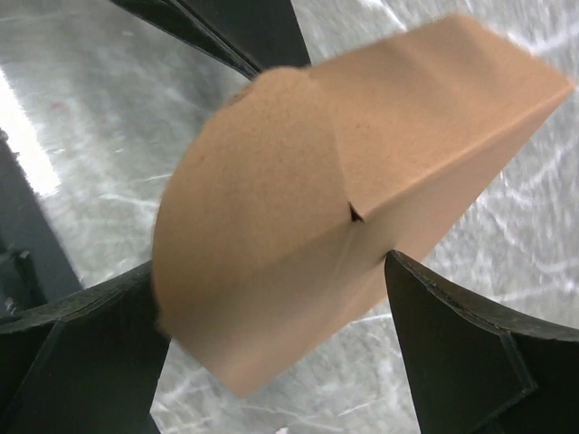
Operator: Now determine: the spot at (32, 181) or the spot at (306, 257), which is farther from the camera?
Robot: spot at (32, 181)
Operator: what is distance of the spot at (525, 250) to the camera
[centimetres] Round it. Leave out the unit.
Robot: 37
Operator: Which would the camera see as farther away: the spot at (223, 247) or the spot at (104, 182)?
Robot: spot at (104, 182)
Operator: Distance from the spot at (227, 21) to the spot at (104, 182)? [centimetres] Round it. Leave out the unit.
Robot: 14
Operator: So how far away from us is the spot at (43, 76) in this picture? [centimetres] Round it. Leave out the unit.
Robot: 20
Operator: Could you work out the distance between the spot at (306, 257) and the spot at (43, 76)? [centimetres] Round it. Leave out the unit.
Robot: 19
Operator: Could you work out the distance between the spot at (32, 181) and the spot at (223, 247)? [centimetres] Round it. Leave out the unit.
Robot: 17
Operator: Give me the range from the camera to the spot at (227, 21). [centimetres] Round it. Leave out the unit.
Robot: 11
